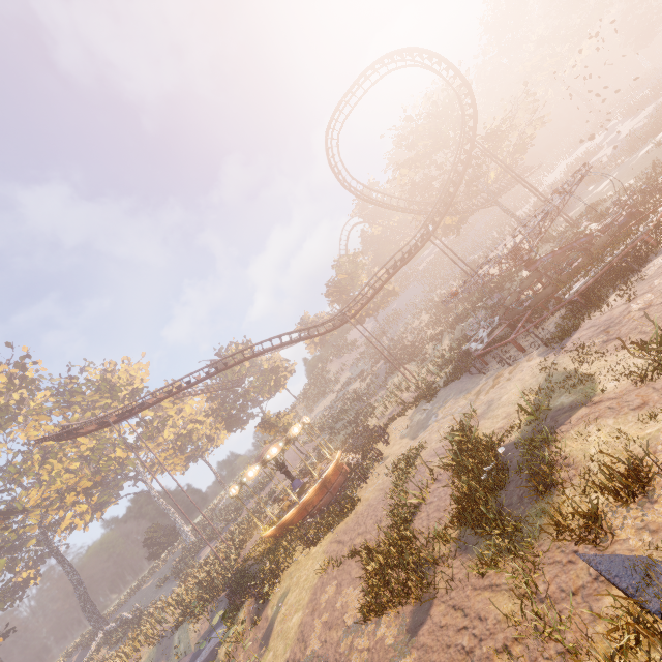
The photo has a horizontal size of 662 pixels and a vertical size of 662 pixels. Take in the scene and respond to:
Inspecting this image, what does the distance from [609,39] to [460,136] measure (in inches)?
2904

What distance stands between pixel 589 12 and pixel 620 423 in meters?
73.8

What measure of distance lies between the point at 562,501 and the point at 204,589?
29.0 meters

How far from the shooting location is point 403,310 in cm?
6378

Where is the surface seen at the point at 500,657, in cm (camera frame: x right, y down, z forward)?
(260, 503, 510)

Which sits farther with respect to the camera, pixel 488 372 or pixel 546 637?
pixel 488 372

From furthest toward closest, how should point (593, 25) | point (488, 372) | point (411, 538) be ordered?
point (593, 25) → point (488, 372) → point (411, 538)

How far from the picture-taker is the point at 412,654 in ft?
21.1

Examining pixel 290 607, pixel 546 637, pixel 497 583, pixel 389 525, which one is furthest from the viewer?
pixel 290 607

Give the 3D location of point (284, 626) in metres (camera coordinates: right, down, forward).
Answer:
(-1.69, 10.81, 12.12)

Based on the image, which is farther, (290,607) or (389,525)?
(290,607)

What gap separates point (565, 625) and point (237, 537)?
32.6 m

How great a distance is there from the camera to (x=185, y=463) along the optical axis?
57062 mm

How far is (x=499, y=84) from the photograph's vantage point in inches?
2309

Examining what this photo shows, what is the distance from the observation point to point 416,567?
858 cm

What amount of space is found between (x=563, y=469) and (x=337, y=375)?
195 feet

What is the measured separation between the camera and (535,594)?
545 centimetres

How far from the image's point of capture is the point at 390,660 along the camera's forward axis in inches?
265

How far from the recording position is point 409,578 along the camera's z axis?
8188 millimetres

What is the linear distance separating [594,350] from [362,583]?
388 inches

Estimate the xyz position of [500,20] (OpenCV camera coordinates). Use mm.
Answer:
(26553, -48802, 51969)

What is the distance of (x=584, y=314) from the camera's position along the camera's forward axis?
41.6ft

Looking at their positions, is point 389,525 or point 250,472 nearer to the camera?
point 389,525
